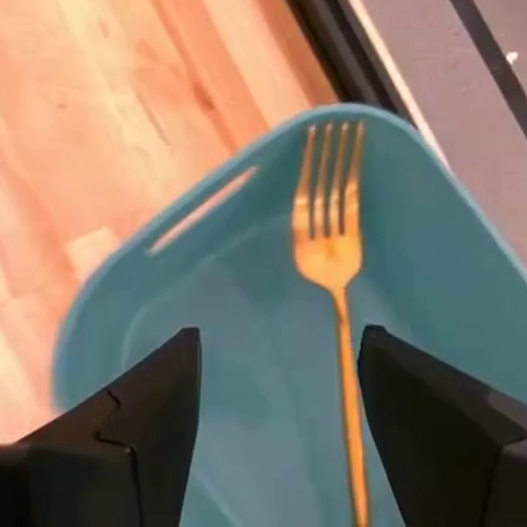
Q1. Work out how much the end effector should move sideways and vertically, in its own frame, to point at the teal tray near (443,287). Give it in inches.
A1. Move the gripper 3.0 inches right and 1.1 inches down.

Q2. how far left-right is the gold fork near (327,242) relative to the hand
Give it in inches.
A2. Probably 0.9 inches right.

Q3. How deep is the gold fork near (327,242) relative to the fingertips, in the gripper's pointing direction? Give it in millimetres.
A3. 89 millimetres along the approach axis.

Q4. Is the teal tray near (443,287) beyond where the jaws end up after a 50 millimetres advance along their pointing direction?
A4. yes

